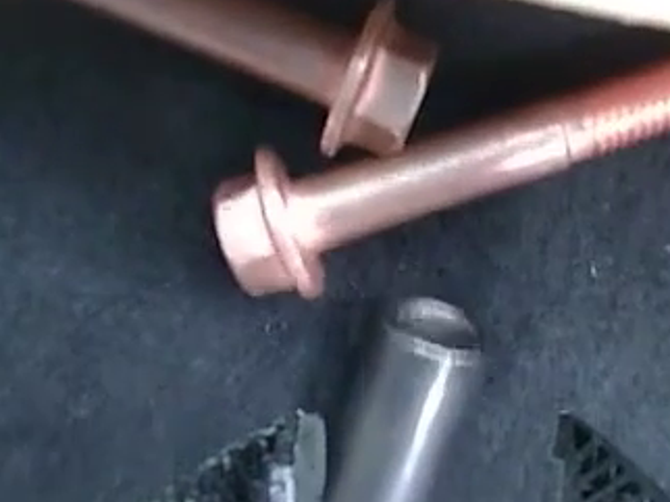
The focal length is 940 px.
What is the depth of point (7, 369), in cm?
15.0
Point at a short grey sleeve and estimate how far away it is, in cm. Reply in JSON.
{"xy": [404, 423], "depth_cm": 14.4}
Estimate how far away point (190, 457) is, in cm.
15.5
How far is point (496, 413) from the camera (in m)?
0.150
